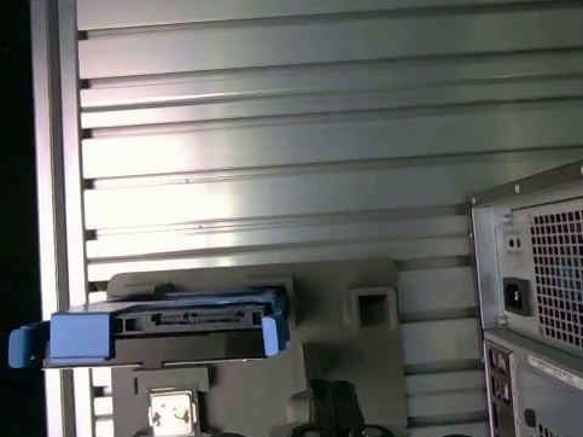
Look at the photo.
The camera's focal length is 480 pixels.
<question>Would you say the spot at pixel (386, 156) sits under 50 cm away from the camera? (Y/N)</question>
<answer>Y</answer>
<question>Which is at a greater distance from the camera, the spot at pixel (232, 327) or the spot at pixel (292, 255)?</question>
<answer>Farther: the spot at pixel (292, 255)</answer>
<question>How far is the spot at pixel (350, 128) from where the picture was taken? Answer in centimetres. No need to be exact.</question>
<answer>Depth: 37 cm.</answer>
<question>camera to the spot at pixel (508, 42) distance pls
Answer in centimetres. No need to be exact.</question>
<answer>Close to 37 cm.</answer>
<question>Between the spot at pixel (292, 255) and the spot at pixel (350, 128), how far is it? Answer in centimetres. No need to be exact.</question>
<answer>Roughly 11 cm.</answer>
